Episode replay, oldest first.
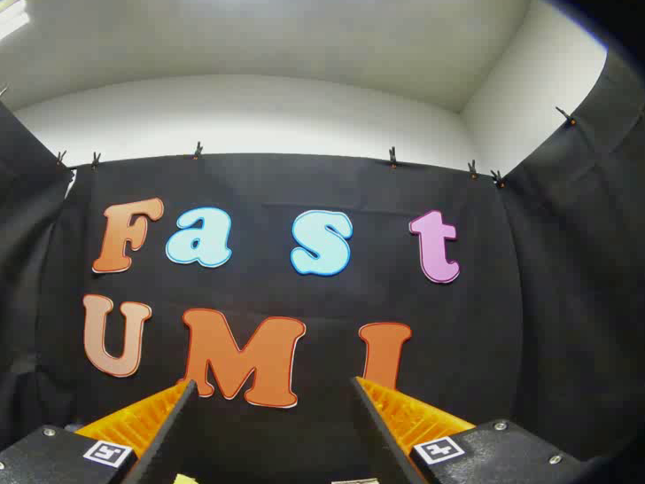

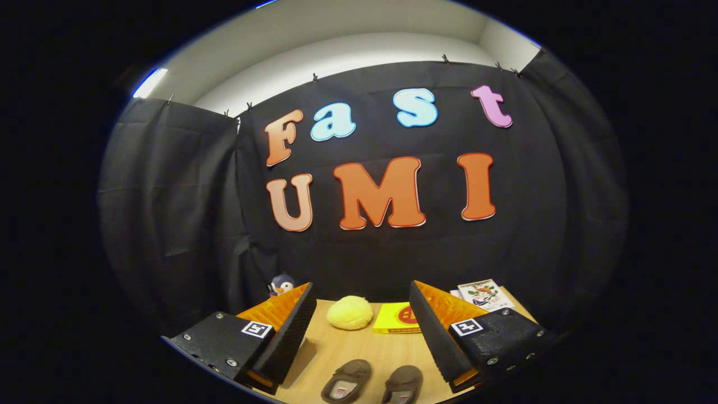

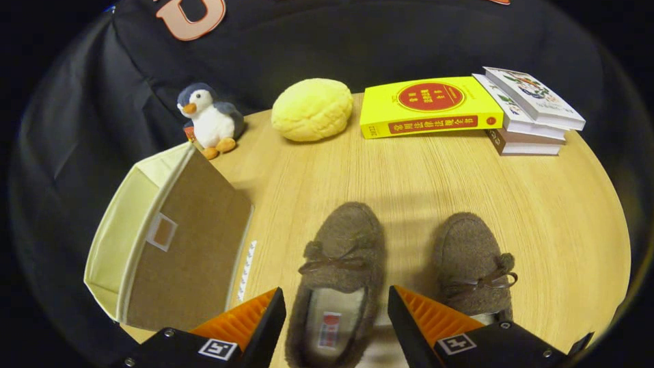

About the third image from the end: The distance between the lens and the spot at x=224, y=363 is 70.5cm.
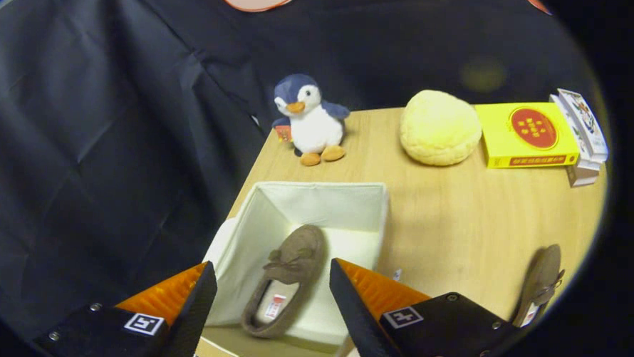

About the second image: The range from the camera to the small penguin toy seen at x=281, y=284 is 61.6cm.
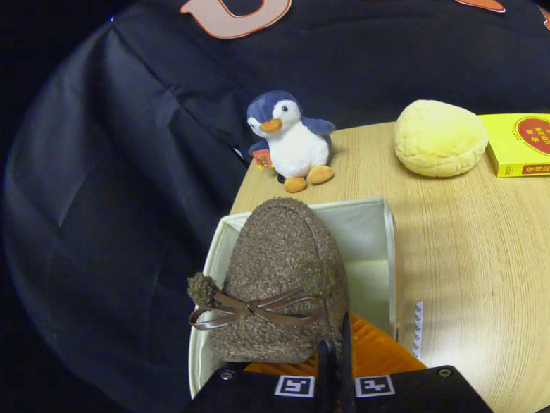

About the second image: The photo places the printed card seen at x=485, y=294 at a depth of 46.5cm.
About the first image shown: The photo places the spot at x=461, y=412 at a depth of 66.5cm.
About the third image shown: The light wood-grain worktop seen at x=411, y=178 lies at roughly 32.5cm from the camera.
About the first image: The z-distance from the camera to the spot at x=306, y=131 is 147.9cm.
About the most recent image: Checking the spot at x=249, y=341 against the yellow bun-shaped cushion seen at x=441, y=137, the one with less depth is the spot at x=249, y=341.
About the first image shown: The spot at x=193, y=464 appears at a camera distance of 54.9cm.
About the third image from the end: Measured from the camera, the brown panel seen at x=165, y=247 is 18.7cm away.
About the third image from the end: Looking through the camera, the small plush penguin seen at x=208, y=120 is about 48.0cm away.
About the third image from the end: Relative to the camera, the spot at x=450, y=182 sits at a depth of 30.0cm.
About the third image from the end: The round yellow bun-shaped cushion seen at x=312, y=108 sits 37.7cm from the camera.
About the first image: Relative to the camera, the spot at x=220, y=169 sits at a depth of 104.3cm.
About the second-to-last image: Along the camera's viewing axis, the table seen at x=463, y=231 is 33.7cm out.
